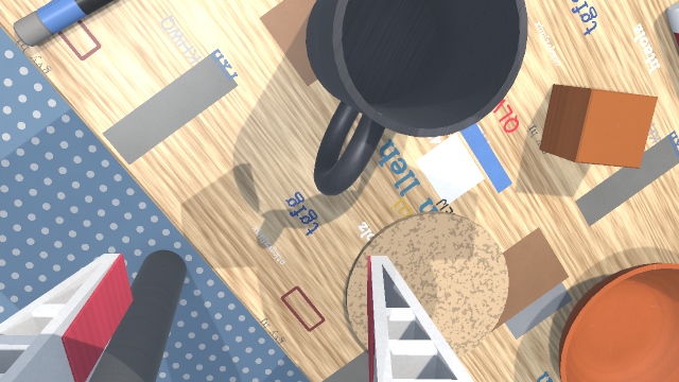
Query: From the camera, how far is the point at (x=677, y=120)? In millimetres, please.
Result: 301 mm
Query: From the camera, how far is the mug at pixel (x=408, y=71)? In millimetres, please.
Result: 267 mm
Query: From the camera, how far is the coaster at pixel (x=438, y=275)? In millimetres, please.
Result: 298 mm
